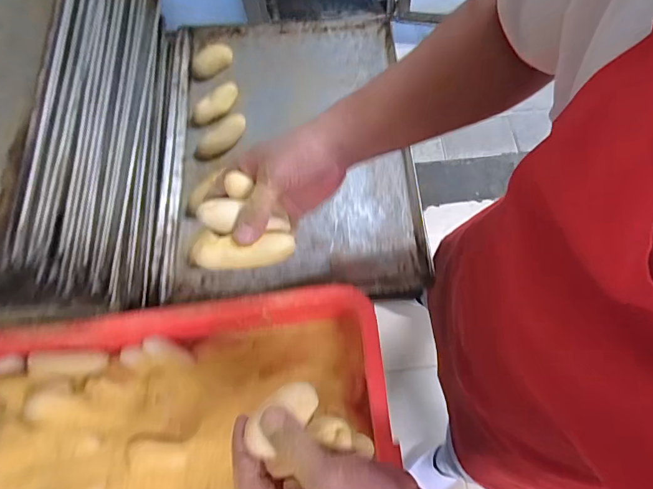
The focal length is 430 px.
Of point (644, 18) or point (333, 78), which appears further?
point (333, 78)

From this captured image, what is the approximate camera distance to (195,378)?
1.670 feet

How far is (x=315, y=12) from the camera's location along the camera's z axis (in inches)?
75.51

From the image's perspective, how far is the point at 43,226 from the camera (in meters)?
0.395

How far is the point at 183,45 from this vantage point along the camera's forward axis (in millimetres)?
708

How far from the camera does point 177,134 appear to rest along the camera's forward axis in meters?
0.661

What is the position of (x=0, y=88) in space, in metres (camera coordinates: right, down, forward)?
(-0.280, -0.136, 0.421)

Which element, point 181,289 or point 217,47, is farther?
point 217,47

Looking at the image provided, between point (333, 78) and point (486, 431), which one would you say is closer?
point (486, 431)

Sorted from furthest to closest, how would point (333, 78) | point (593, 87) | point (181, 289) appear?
point (333, 78) > point (181, 289) > point (593, 87)

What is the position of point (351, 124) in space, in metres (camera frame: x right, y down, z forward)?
(0.025, -0.108, 0.395)

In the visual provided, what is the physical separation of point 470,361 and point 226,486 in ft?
0.897

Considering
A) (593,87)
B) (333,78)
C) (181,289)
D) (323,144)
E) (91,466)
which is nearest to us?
(593,87)

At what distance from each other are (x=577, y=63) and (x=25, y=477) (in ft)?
1.859

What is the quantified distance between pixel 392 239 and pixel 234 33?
438mm

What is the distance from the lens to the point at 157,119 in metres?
0.645

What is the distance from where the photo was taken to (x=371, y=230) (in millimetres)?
565

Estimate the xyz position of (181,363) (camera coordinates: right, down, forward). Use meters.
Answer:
(-0.159, 0.134, 0.509)

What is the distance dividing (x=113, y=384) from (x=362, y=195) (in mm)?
368

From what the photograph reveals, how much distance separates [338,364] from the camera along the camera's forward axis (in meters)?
0.510

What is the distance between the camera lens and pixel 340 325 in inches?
20.96

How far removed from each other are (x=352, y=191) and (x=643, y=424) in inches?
17.76

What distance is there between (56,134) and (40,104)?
2.7cm
